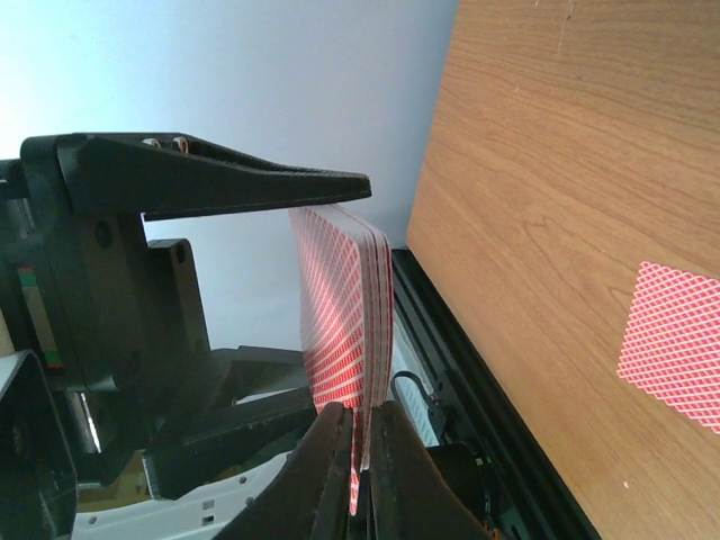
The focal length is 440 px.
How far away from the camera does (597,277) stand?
246 mm

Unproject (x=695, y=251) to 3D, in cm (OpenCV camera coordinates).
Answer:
(14.8, -0.8, 19.2)

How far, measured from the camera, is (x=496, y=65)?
1.119 feet

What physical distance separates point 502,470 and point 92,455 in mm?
285

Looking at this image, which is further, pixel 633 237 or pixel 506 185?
pixel 506 185

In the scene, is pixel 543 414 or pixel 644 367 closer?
pixel 644 367

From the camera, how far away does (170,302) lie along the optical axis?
0.157 meters

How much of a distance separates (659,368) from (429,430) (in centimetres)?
28.1

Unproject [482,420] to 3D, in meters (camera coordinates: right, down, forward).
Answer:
(0.100, 0.124, 0.362)

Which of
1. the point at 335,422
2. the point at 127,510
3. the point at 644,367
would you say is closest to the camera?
the point at 335,422

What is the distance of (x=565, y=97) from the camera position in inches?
10.61

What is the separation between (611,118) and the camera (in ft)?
0.775

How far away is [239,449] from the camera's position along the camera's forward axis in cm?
13.7

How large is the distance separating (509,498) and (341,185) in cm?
28.9

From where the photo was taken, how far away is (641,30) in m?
0.218

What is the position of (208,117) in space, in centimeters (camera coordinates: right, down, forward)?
(-15.8, -15.8, 45.7)

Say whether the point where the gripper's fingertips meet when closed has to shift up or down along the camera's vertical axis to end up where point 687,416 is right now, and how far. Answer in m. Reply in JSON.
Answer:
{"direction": "down", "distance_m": 0.032}

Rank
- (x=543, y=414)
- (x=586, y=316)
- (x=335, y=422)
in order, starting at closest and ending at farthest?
(x=335, y=422) → (x=586, y=316) → (x=543, y=414)

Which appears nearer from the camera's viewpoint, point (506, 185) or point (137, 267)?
point (137, 267)

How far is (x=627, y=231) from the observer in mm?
227

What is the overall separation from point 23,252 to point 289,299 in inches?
19.36

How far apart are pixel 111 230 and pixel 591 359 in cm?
24.7

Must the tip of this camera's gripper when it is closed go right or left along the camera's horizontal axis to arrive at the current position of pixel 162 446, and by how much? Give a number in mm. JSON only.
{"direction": "left", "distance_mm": 61}

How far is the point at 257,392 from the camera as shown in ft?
0.549

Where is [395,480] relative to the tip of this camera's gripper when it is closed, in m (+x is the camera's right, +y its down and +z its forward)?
(0.004, -0.005, -0.035)

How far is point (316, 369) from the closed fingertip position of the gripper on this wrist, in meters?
0.048

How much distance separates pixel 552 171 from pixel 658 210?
0.082 meters
